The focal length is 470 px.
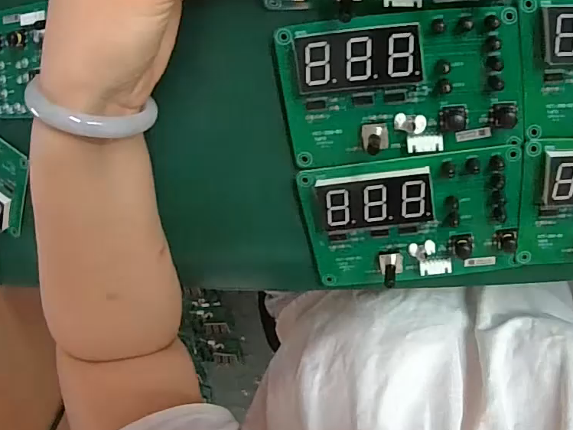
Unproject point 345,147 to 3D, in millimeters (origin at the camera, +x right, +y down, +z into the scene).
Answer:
(31, -36, 244)

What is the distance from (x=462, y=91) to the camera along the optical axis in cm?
21.5

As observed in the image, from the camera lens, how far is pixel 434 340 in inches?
10.74

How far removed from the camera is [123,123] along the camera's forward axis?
0.203 meters

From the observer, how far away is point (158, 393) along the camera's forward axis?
0.267m

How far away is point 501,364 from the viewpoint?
0.259 m

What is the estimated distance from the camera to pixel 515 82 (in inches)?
8.10

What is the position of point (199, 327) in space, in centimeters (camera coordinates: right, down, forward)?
(-21.8, 27.9, 113.7)

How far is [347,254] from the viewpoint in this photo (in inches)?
10.67

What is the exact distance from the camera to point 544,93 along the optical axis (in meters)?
0.204

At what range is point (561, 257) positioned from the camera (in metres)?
0.239
